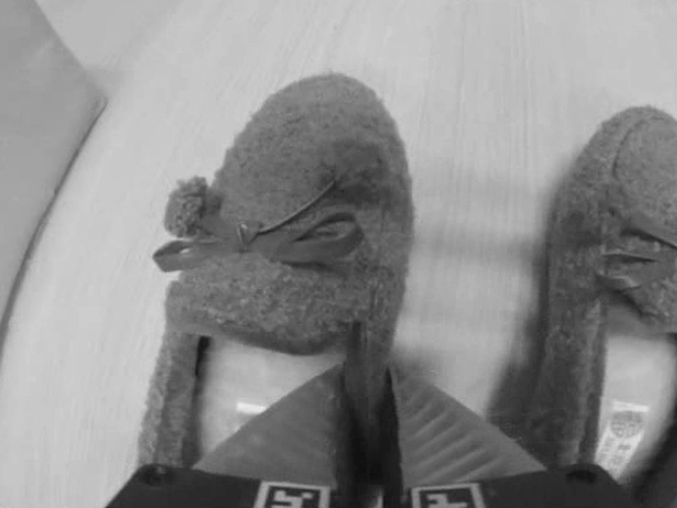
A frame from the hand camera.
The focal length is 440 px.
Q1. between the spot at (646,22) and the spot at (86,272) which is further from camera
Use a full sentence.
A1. Between the spot at (646,22) and the spot at (86,272), the greater distance from the camera belongs to the spot at (646,22).

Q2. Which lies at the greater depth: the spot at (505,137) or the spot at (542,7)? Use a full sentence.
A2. Of the spot at (505,137) and the spot at (542,7), the one farther from the camera is the spot at (542,7).

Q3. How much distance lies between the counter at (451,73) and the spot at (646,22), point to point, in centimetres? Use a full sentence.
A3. The vector from the counter at (451,73) to the spot at (646,22) has a length of 20.3 centimeters.

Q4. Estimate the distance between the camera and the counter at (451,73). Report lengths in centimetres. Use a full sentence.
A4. The distance between the lens and the counter at (451,73) is 23.1 centimeters.

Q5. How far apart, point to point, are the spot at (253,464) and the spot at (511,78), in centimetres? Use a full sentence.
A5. Measured point to point, the spot at (253,464) and the spot at (511,78) are 25.5 centimeters apart.

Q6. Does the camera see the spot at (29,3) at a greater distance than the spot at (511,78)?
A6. no

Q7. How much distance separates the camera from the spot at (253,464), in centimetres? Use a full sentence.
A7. The spot at (253,464) sits 8.9 centimeters from the camera.

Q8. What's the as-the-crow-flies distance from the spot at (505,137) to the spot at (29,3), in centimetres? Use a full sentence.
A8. Going straight from the spot at (505,137) to the spot at (29,3) covers 26.3 centimeters.

